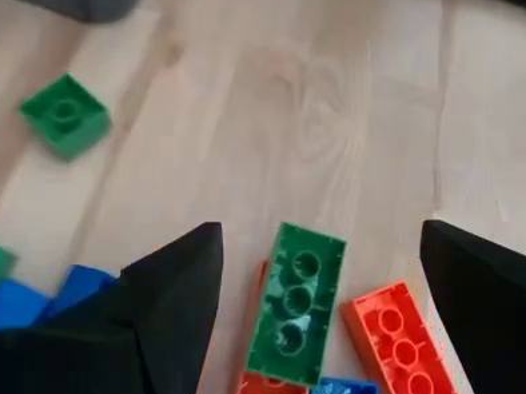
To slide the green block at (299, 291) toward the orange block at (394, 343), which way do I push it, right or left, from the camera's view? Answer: Right.
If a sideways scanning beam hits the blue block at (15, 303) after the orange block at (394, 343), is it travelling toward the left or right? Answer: Left.
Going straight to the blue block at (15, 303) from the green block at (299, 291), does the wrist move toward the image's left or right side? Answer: Left.
